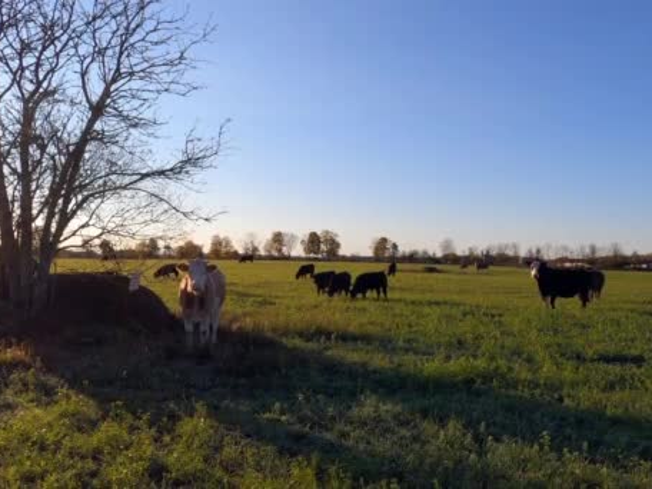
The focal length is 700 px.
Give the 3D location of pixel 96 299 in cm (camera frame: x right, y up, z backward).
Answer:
(-533, -128, -1620)

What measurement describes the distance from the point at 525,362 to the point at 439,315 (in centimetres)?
869

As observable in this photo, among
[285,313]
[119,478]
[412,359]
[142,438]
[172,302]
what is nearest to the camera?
[119,478]

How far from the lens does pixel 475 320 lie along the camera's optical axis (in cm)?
1991

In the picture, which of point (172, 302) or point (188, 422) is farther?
point (172, 302)

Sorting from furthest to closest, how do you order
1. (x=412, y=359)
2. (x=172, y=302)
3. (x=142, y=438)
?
1. (x=172, y=302)
2. (x=412, y=359)
3. (x=142, y=438)

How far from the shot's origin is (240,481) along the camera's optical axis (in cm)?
613

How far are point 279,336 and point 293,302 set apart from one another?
12339 millimetres

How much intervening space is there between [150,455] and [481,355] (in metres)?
8.15

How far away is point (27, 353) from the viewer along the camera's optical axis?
38.7 feet

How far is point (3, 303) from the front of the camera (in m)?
16.5

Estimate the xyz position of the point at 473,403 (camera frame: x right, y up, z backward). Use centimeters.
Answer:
(193, -208, -923)

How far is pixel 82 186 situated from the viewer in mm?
15468

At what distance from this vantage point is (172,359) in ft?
39.6

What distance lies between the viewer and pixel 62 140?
15040mm

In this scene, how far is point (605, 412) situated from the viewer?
349 inches

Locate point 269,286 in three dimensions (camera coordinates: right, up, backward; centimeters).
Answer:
(-327, -245, -4062)

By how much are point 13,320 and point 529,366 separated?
10596 millimetres

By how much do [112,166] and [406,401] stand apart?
9.48 m

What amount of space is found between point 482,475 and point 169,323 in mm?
11145

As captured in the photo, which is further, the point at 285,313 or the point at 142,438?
the point at 285,313

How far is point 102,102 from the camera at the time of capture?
15735 millimetres
